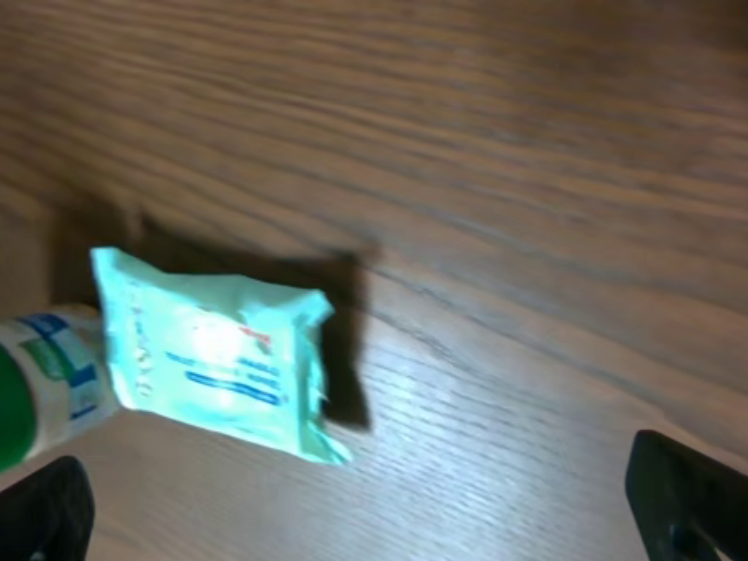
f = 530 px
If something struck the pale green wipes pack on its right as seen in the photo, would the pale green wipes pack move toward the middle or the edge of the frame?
The edge.
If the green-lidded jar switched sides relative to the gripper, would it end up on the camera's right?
Yes.
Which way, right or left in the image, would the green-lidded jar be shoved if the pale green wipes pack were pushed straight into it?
Left.
